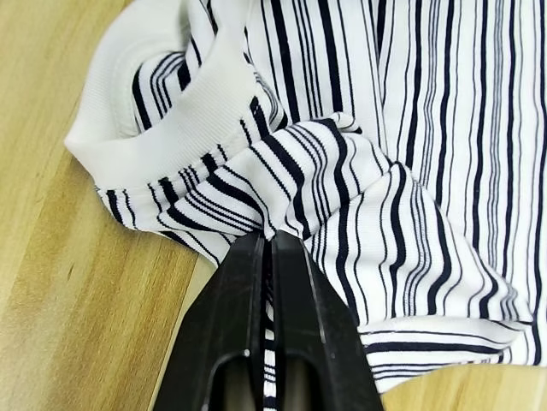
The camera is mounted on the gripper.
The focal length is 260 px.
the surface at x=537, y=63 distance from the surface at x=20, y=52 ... 25 centimeters.
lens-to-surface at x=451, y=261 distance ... 11 centimeters.
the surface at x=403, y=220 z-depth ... 11 centimeters.
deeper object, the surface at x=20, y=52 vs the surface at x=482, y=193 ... The surface at x=482, y=193.
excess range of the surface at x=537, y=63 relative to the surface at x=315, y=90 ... 2 centimeters.
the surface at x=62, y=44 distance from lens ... 10 centimeters.
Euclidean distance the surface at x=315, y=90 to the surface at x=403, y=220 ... 7 centimeters.
